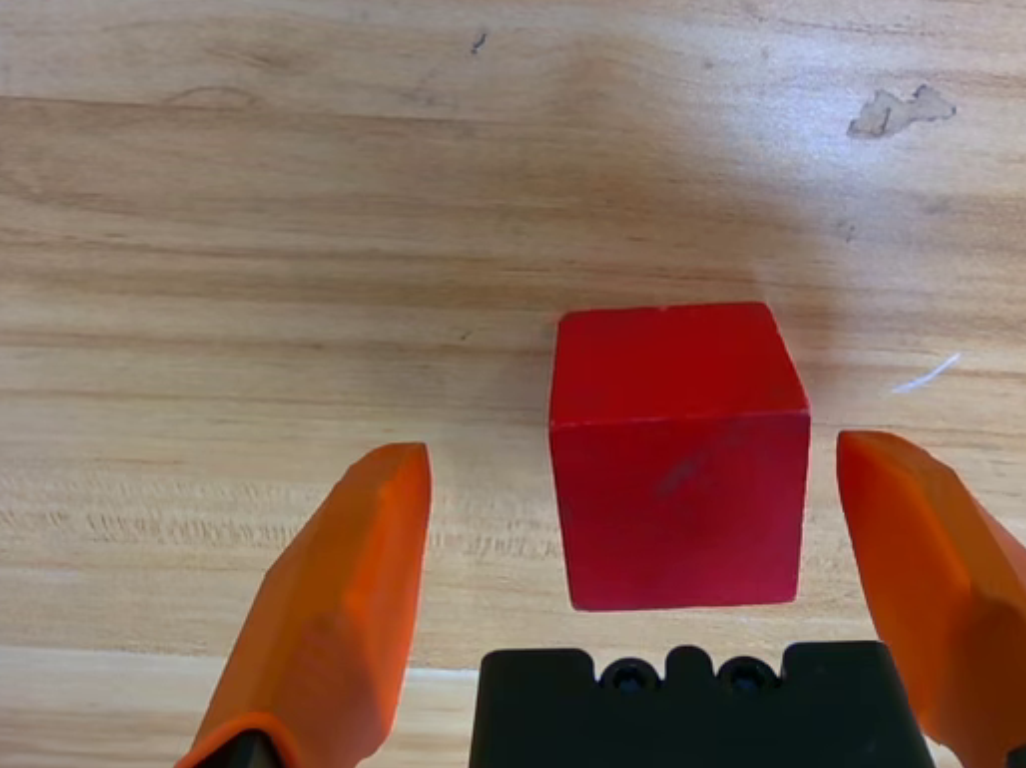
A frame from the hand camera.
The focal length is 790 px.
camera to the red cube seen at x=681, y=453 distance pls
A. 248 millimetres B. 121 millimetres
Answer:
B.
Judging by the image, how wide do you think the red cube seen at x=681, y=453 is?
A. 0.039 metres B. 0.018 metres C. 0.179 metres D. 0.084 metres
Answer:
A.
